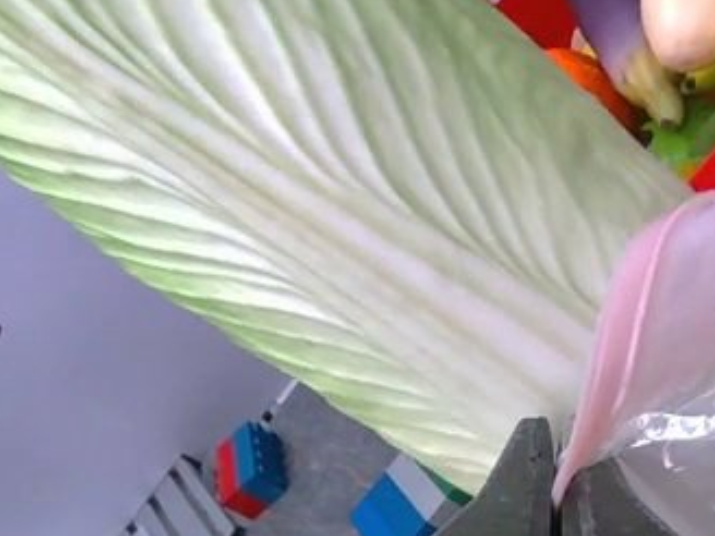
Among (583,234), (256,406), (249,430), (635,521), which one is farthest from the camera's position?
(256,406)

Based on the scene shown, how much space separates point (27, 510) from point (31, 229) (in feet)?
0.78

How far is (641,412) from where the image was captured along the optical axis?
0.450 feet

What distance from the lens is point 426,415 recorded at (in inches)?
6.54

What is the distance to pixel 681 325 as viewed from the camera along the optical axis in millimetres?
142

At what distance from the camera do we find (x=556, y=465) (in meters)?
0.12

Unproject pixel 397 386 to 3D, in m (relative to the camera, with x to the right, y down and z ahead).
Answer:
(0.008, 0.021, 0.166)

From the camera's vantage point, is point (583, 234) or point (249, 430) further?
point (249, 430)

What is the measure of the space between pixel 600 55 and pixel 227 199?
298 mm

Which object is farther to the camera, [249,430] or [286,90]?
[249,430]

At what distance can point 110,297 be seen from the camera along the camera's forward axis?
0.83m

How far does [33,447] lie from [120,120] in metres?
0.73

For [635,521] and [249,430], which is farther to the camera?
[249,430]

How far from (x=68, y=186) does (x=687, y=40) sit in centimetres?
24.4

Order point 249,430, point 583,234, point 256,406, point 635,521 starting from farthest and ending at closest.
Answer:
point 256,406, point 249,430, point 583,234, point 635,521

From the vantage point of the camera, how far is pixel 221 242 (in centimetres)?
16.7

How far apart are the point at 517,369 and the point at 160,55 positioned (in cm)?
7.6

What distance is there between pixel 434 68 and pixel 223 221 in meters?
0.04

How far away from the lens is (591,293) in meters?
0.15

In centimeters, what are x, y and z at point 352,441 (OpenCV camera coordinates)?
(-0.2, 13.1, 72.0)

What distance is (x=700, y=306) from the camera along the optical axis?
5.63 inches

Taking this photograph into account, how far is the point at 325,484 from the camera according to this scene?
71.3cm

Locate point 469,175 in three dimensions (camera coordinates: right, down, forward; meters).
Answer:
(0.019, -0.015, 0.158)
